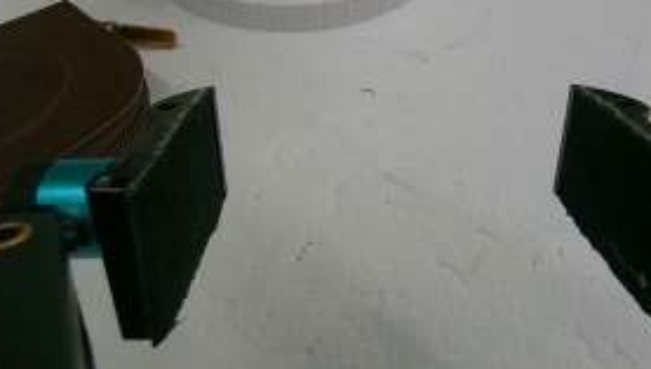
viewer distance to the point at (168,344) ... 156mm
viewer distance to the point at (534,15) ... 246mm
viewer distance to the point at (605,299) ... 161mm
